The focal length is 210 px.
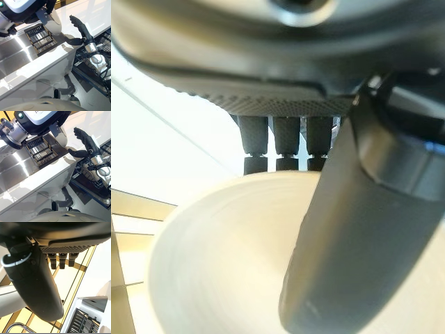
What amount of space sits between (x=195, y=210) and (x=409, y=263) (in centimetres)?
9.8

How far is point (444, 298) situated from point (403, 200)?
0.101m

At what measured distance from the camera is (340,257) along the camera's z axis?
2.40 inches

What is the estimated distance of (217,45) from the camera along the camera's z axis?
0.051m

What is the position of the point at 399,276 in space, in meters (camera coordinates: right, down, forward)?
(0.038, 0.034, 0.060)

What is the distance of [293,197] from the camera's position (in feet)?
0.324

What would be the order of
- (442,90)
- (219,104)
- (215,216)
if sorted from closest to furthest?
1. (442,90)
2. (219,104)
3. (215,216)

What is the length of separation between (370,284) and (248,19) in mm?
76

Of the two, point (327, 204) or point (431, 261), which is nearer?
point (327, 204)

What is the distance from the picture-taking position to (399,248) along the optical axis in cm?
5.5

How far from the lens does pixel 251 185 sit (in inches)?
3.84

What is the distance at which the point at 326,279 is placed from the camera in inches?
2.63

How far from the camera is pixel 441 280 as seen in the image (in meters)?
0.098

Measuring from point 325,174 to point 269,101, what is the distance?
0.030 m

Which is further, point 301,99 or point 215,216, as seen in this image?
point 215,216

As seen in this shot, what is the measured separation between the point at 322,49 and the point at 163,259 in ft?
0.421

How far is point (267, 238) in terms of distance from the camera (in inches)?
5.07

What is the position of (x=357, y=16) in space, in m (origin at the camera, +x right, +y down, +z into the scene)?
(0.015, -0.029, 0.040)

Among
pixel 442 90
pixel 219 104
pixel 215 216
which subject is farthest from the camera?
pixel 215 216

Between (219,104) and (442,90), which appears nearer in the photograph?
(442,90)

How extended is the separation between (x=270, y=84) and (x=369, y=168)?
0.109 ft

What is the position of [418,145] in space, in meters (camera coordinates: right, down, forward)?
(0.030, -0.005, 0.043)

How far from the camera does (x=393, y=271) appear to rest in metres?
0.059
